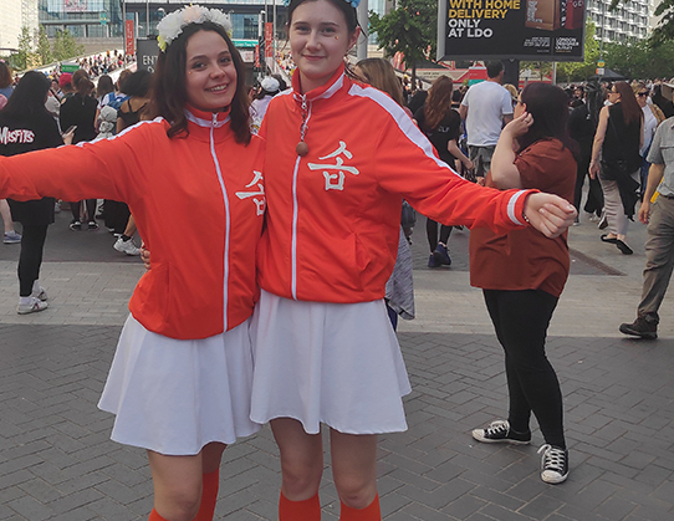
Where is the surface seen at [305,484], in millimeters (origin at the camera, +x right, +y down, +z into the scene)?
(-101, 706, 2819)

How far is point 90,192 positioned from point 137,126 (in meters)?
0.26

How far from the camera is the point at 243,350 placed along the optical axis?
8.96ft

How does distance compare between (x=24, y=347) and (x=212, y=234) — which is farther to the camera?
(x=24, y=347)

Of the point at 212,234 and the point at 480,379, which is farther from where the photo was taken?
the point at 480,379

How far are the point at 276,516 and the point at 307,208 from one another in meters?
1.77

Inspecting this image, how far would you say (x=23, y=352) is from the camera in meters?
6.20

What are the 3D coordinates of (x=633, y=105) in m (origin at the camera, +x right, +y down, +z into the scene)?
(3.69, -1.94, 11.33)

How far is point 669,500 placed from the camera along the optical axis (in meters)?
4.20

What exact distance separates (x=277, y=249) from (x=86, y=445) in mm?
2409

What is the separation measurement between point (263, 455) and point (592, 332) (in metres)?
3.65

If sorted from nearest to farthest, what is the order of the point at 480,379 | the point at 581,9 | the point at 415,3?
the point at 480,379 → the point at 581,9 → the point at 415,3

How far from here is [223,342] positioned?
8.80ft

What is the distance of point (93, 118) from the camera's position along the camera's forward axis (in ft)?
38.7

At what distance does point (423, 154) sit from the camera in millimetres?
2726

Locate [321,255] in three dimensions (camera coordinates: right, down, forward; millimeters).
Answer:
(-47, -15, 2626)

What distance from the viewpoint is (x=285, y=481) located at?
2.86 meters

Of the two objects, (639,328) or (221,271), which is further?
(639,328)

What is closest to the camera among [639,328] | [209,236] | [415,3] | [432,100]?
[209,236]

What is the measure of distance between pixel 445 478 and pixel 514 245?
116 centimetres

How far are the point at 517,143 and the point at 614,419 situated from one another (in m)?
1.84

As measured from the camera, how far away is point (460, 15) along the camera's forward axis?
660 inches

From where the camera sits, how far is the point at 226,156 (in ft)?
8.85
